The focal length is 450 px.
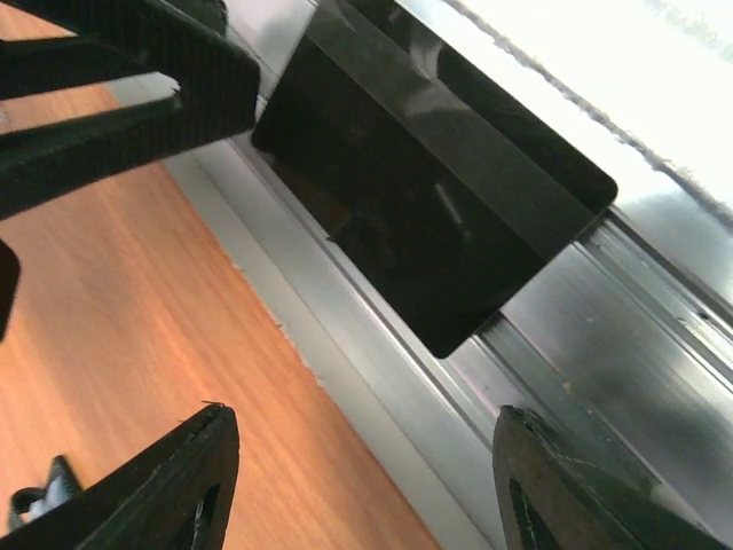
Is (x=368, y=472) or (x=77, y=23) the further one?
(x=368, y=472)

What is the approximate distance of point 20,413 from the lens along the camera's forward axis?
0.933ft

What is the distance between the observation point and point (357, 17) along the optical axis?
4.27 inches

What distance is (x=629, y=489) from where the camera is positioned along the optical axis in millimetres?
61

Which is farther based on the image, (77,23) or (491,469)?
(491,469)

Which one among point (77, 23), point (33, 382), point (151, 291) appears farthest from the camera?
point (33, 382)

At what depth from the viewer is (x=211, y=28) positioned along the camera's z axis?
0.400 ft

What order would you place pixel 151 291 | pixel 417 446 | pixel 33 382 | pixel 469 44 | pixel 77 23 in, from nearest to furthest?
pixel 77 23 < pixel 469 44 < pixel 417 446 < pixel 151 291 < pixel 33 382

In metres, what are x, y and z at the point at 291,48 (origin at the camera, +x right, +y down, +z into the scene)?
(-0.019, -0.061, 0.122)

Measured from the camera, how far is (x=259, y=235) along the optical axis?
0.460 ft

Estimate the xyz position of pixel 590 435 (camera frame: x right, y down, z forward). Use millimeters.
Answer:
(48, 34, 93)

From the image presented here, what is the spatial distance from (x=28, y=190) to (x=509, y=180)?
0.091 meters

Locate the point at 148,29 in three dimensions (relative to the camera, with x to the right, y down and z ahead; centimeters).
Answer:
(-3.6, -4.1, 7.5)

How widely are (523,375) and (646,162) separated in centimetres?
4.9

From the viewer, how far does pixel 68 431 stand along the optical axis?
246 millimetres

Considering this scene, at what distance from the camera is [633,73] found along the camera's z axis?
78 millimetres

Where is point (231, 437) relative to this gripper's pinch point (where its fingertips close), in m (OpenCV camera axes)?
(-0.030, 0.003, 0.004)

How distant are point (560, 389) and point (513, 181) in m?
0.045

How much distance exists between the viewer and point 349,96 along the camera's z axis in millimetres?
113

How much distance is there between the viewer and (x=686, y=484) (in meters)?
0.083

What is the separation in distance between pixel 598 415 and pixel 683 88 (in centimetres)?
6.2

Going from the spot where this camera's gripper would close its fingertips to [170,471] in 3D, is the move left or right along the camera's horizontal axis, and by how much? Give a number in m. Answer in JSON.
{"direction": "left", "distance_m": 0.030}

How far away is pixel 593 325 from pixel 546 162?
34 mm

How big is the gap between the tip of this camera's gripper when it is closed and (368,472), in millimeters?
40

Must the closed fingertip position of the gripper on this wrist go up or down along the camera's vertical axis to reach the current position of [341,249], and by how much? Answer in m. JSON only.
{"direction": "up", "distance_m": 0.040}

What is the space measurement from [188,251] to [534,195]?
0.122 metres

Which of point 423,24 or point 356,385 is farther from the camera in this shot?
point 356,385
